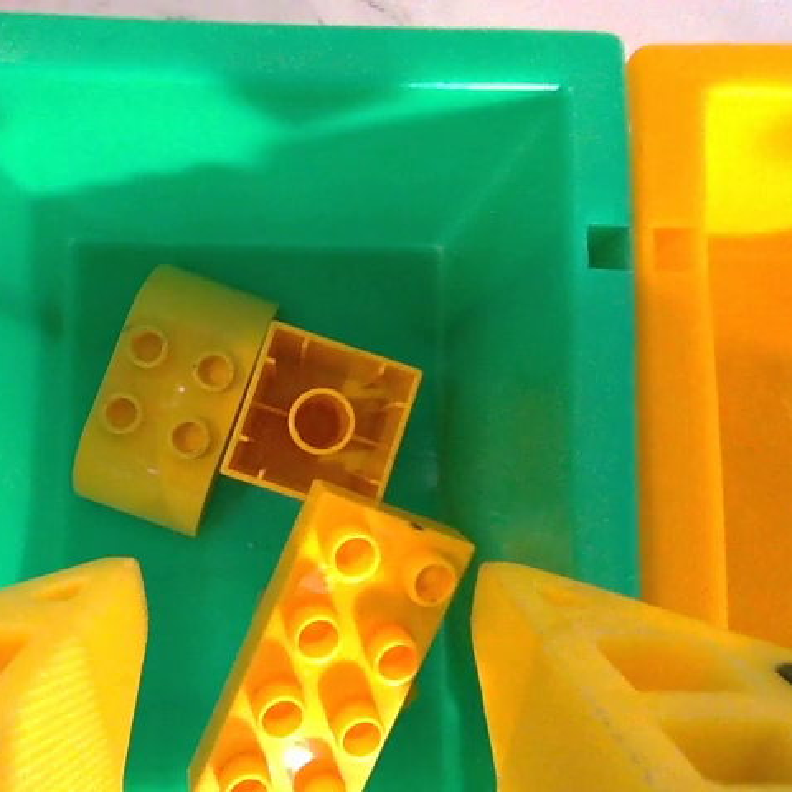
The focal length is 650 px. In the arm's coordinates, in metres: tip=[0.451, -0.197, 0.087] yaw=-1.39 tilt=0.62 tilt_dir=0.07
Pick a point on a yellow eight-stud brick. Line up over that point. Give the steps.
Yellow eight-stud brick: at (339, 660)
Spot straight below the gripper: (300, 568)
Offset right in the image ≈ 0.007 m
Offset up in the image ≈ -0.017 m
Image right, in the arm's axes = (cos(yaw), sin(yaw)) = (cos(-1.39), sin(-1.39)) = (0.180, -0.984)
Image up, in the arm's axes = (-sin(yaw), cos(yaw)) = (0.984, 0.180)
Move = offset right × image right + offset up × image up = 0.007 × (0.180, -0.984) + (-0.017) × (0.984, 0.180) = (-0.015, -0.010) m
Goal = tip + move = (0.451, -0.197) + (-0.015, -0.010) = (0.436, -0.207) m
Length of the move = √((-0.015)² + (-0.010)²) = 0.018 m
Lined up before moving (within 0.02 m)? 0.018 < 0.02, so yes
